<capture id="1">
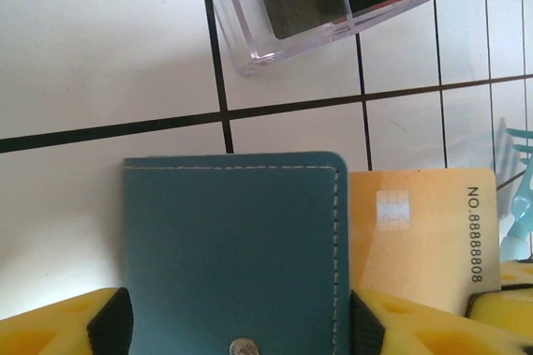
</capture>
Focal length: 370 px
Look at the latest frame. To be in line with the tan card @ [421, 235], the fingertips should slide 0.05 meters to the right.
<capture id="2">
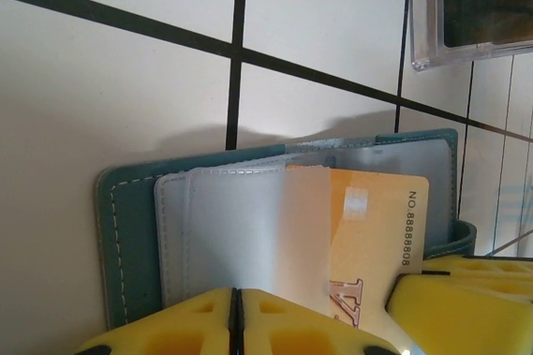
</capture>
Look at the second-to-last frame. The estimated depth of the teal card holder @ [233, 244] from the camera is 0.09 meters.
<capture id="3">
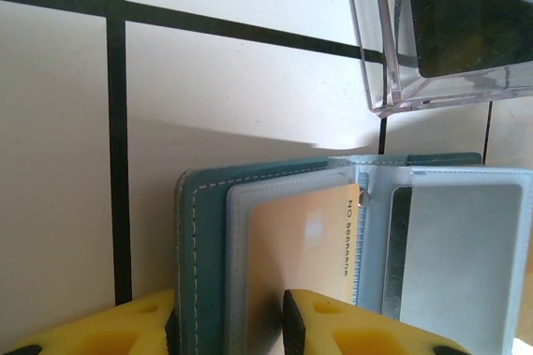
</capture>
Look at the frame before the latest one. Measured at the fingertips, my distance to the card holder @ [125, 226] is 0.04 meters.
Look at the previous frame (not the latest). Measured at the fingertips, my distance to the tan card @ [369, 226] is 0.05 meters.
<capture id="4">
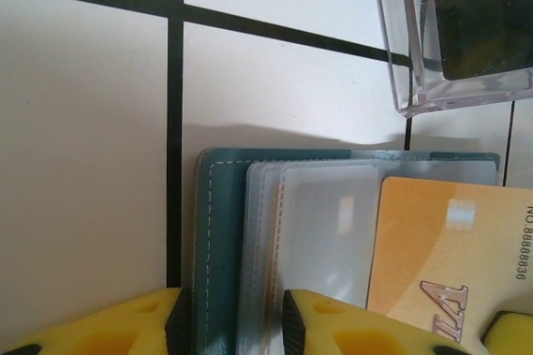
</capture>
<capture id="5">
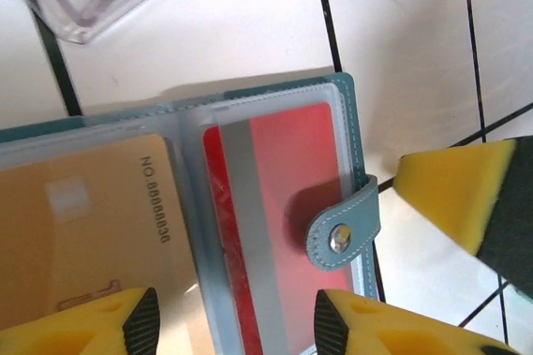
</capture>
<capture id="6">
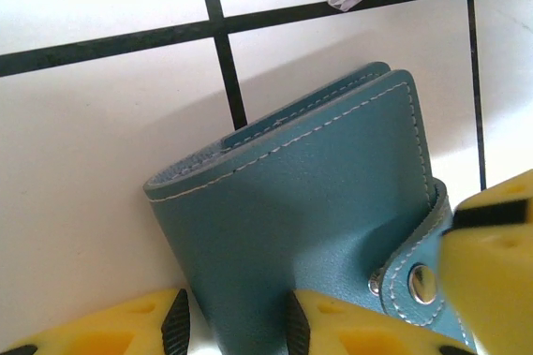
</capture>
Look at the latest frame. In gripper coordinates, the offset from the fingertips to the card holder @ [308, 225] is 0.02 meters to the right, 0.02 meters up and 0.01 meters forward.
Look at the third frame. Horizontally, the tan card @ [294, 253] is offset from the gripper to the right.
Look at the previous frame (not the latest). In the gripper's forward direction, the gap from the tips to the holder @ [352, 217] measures 0.04 meters.
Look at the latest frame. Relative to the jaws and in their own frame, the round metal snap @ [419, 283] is 0.05 meters to the right, 0.00 meters up and 0.00 meters forward.
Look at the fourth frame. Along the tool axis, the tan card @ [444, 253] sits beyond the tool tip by 0.03 meters.
